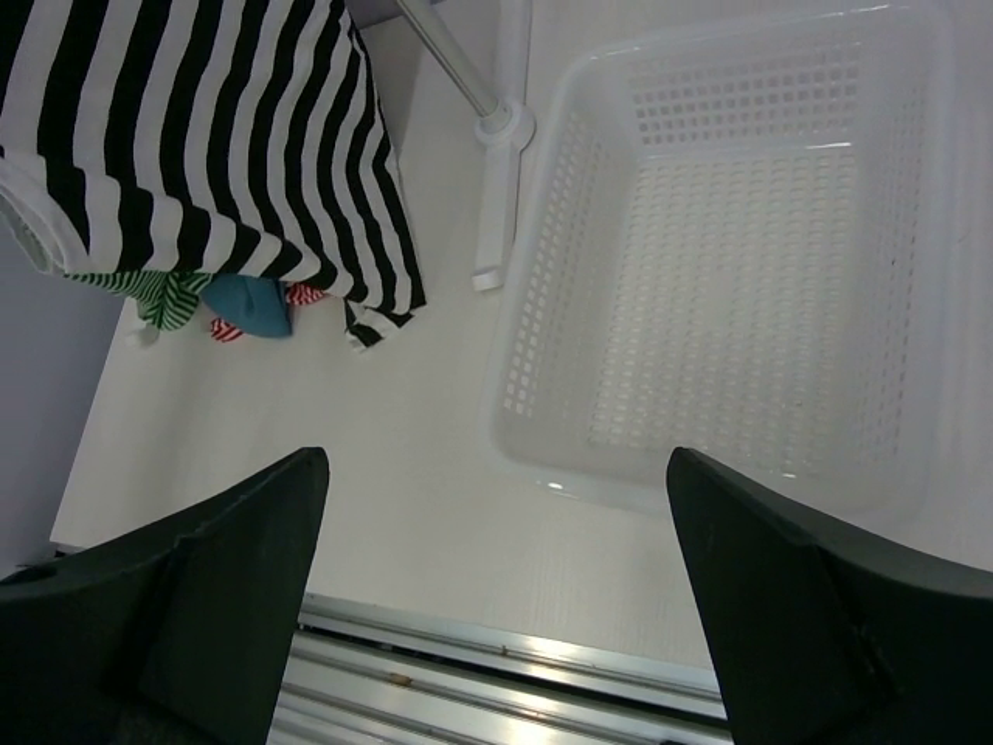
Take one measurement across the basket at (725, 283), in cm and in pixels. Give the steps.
Real size: about 26.4 cm
Edge pixels: (515, 251), (947, 261)
Apparent size = sqrt((947 - 515)^2 + (261 - 251)^2) = 432 px
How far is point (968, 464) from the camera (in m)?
0.377
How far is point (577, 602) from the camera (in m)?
0.460
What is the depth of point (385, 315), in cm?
61.2
